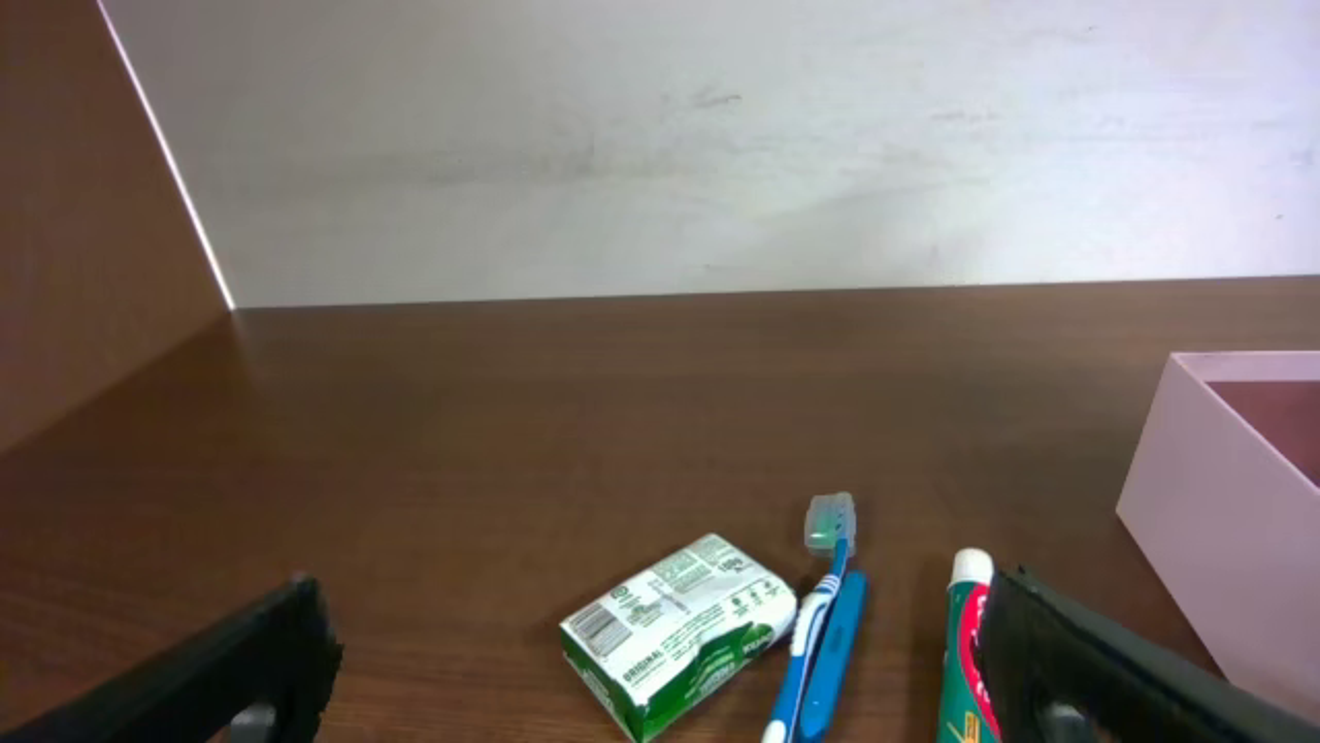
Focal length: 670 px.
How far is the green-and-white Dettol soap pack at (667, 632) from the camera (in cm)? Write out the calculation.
Physical size: about 8.5 cm
Edge pixels: (592, 691), (757, 564)
Apparent size = sqrt((757 - 592)^2 + (691 - 564)^2) = 208 px
Distance from the camera = focal length * physical size / apparent size = 670 * 8.5 / 208 = 27.4 cm
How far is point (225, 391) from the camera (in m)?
0.548
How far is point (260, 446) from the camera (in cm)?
46.6
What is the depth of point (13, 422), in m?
0.505
